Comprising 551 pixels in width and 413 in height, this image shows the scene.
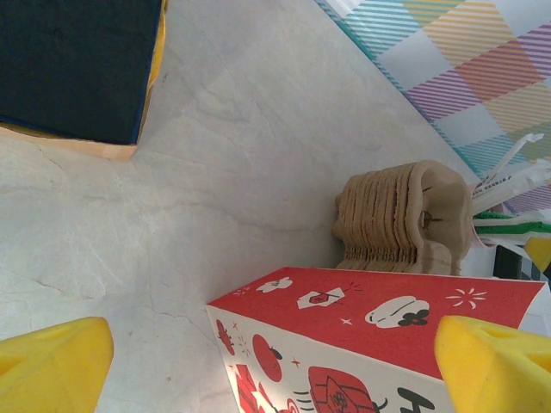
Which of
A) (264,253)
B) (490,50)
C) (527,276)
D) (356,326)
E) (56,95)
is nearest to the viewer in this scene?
(356,326)

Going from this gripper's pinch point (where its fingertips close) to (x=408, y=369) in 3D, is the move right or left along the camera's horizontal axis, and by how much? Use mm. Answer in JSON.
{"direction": "right", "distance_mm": 63}

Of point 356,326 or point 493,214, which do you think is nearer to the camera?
point 356,326

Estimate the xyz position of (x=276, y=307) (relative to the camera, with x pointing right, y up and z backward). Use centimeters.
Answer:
(0.5, -8.3, -28.2)

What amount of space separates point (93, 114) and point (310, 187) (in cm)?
26.9

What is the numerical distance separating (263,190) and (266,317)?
179mm

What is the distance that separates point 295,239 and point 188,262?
140 mm

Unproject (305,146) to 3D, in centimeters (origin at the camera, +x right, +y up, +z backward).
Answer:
(4.6, 8.2, -45.4)

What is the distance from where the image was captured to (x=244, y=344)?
11.74 inches

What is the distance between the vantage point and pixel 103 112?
0.917 feet

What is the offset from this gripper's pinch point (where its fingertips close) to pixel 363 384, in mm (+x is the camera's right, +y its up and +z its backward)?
(49, -59, -86)

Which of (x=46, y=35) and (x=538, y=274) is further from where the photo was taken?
(x=538, y=274)

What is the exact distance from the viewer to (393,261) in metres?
0.354

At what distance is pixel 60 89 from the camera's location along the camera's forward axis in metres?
0.269

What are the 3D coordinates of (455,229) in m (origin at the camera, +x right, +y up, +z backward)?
(0.210, -0.025, -0.382)

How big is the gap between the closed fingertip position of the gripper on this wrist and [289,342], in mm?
151

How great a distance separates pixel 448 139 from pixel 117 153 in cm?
62.0

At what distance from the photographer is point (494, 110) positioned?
0.572 m

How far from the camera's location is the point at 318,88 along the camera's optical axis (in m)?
0.480

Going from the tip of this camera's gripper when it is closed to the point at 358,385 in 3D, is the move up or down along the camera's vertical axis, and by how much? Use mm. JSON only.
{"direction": "down", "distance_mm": 61}

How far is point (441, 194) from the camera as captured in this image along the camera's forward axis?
392 mm

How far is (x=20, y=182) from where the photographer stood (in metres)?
0.283

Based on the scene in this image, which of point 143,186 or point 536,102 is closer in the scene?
point 143,186

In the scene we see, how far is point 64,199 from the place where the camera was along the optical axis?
29.9 cm

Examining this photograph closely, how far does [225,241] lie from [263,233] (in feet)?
0.164

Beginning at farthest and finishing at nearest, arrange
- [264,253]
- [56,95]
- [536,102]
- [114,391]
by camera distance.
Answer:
1. [536,102]
2. [264,253]
3. [114,391]
4. [56,95]

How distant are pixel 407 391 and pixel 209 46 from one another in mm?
388
